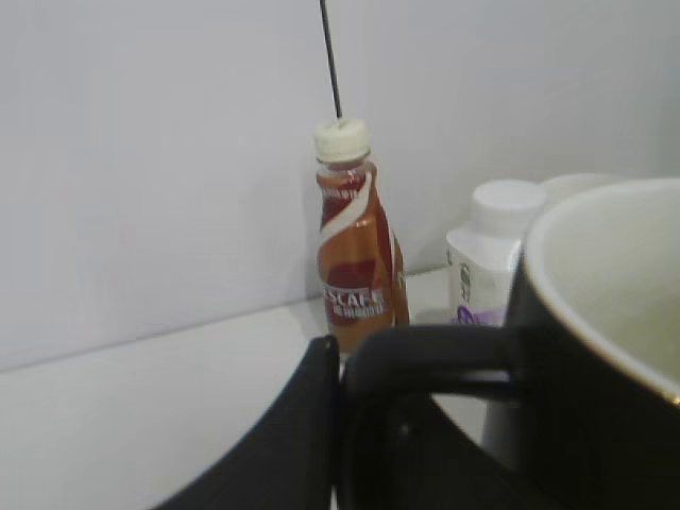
* **further back: point (372, 29) or point (18, 485):** point (372, 29)
* **further back: point (429, 232) or point (288, 130):** point (429, 232)
* **camera-to-point (139, 39) distance:** 33 cm
* **point-to-point distance point (18, 485)–point (283, 364):** 17 cm
* **estimated depth of point (283, 364):** 36 cm
* **3D dist point (429, 232) to point (372, 29):** 17 cm
* **depth to point (357, 294):** 32 cm
* **line length point (139, 39) to point (288, 130):** 11 cm
